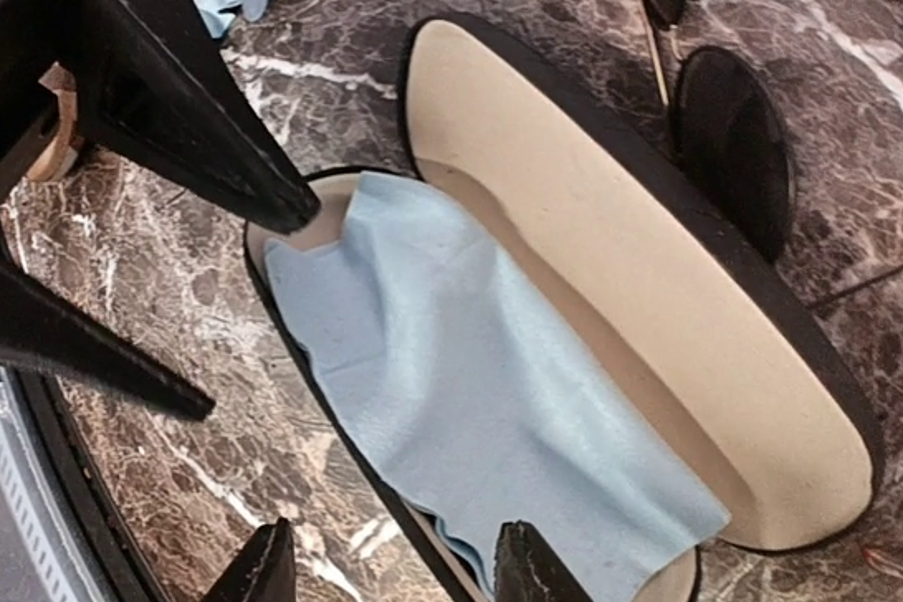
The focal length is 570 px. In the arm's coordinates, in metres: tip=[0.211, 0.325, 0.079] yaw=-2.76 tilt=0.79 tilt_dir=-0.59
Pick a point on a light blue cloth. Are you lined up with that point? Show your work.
Light blue cloth: at (492, 394)
Spot straight below the gripper: (444, 522)
Error right in the picture ≈ 0.002 m
Error up in the picture ≈ 0.026 m
Picture right, in the arm's axes = (cos(yaw), sin(yaw)) = (cos(-2.76), sin(-2.76)) = (-0.928, -0.372)
Picture up, in the arm's axes = (-sin(yaw), cos(yaw)) = (0.372, -0.928)
Move = error right × picture right + error up × picture up = 0.002 × (-0.928, -0.372) + 0.026 × (0.372, -0.928) = (0.008, -0.025) m
Goal = tip + move = (0.211, 0.325) + (0.008, -0.025) = (0.219, 0.300) m
Distance to move = √(0.008² + (-0.025)²) = 0.026 m
Lined up (within 0.02 m)? 0.026 ≥ 0.02, so no
